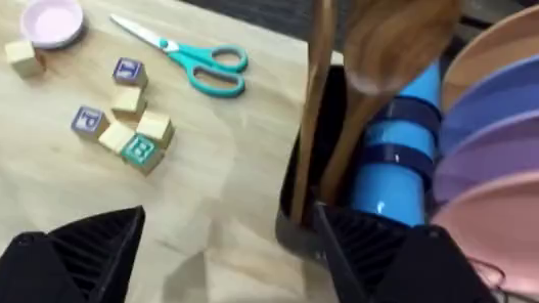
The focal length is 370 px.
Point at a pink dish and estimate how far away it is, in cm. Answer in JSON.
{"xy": [52, 16], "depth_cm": 49.3}
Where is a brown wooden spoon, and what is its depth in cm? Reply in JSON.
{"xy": [325, 29], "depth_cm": 21.6}
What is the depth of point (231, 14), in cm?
167.8
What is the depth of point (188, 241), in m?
0.40
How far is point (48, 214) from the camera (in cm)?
40.4
